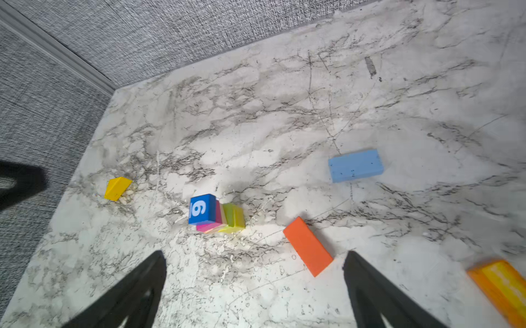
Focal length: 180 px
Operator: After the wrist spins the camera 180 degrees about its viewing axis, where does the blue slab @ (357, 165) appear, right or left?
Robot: left
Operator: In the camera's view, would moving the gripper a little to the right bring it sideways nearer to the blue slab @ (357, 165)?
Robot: yes
